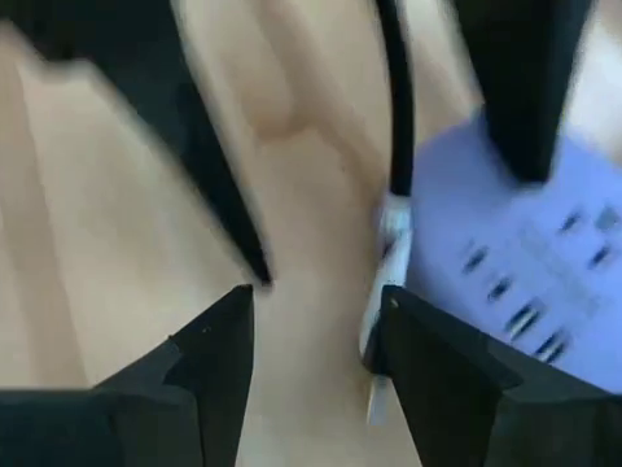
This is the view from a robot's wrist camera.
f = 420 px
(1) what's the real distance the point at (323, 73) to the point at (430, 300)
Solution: 4.2 in.
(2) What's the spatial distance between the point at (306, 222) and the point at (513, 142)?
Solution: 2.8 in.
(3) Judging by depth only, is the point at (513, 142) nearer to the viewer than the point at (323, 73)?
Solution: Yes.
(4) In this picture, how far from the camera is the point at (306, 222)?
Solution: 6.0 in.
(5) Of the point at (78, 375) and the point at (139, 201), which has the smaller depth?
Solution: The point at (78, 375).
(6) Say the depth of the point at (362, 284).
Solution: 5.8 in.
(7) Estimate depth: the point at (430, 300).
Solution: 5.1 in.
